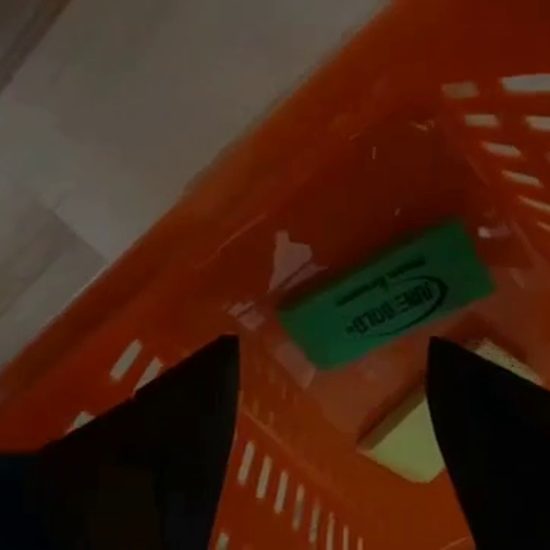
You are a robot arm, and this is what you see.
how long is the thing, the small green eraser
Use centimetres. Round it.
about 5 centimeters

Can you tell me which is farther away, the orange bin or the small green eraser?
the small green eraser

